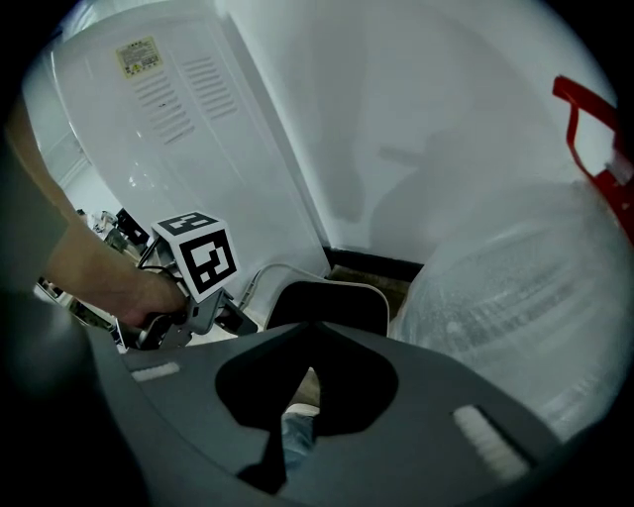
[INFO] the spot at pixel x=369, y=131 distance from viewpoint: 19.5cm
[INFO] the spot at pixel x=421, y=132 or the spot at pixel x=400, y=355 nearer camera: the spot at pixel x=400, y=355
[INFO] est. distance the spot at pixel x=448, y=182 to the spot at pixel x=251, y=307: 44.6cm
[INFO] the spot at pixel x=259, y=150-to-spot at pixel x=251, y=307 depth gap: 7.3cm
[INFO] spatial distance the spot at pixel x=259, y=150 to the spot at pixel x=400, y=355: 32.1cm
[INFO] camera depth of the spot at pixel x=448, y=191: 19.8cm
